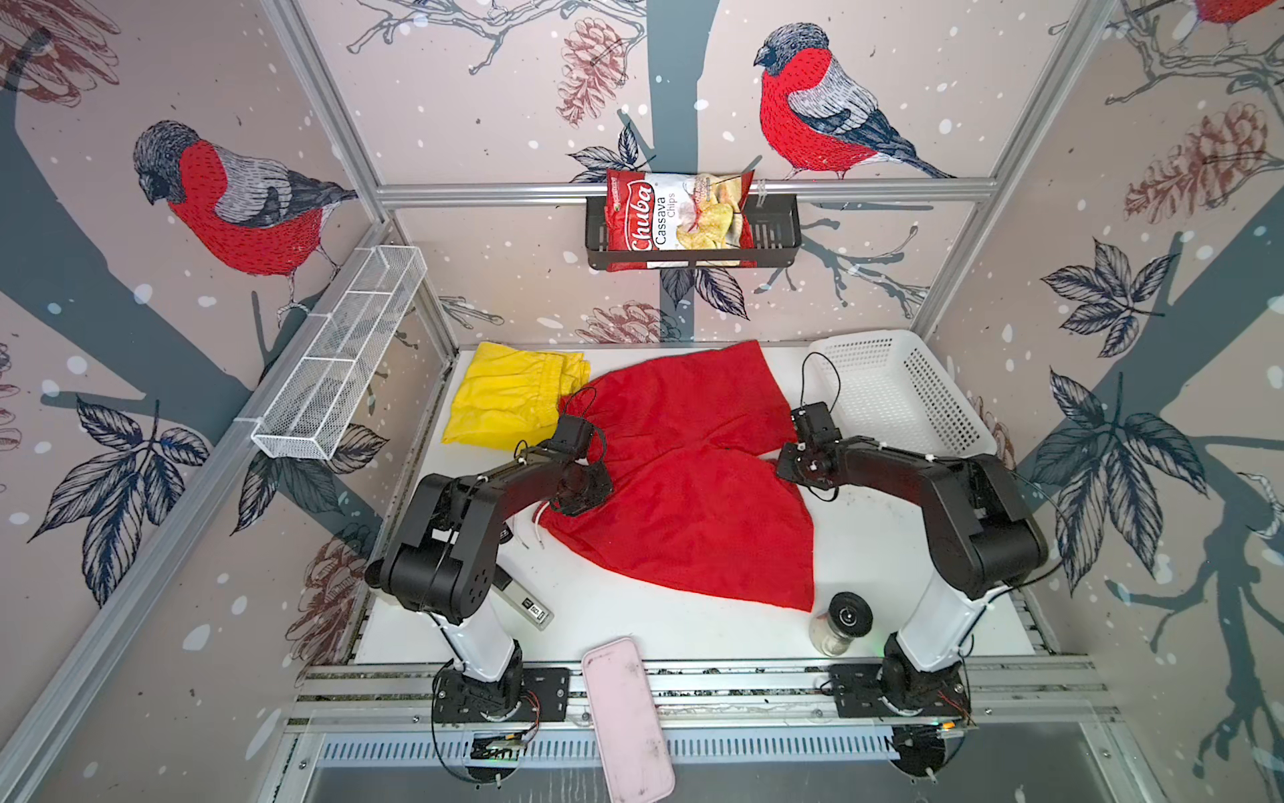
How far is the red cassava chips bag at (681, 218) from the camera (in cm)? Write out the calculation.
Real span ~ 17.0 cm
Endpoints: (680, 170), (682, 267)
Span in pixels = sqrt((682 - 680)**2 + (267 - 170)**2) = 97 px
Focal length ~ 490 px
Depth = focal length * real span / span in pixels = 490 * 17.0 / 97 = 85.9 cm
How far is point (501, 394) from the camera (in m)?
1.110
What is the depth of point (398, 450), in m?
1.083
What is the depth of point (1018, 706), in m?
0.741
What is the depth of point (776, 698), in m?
0.749
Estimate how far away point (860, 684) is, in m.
0.747
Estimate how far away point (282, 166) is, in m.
0.757
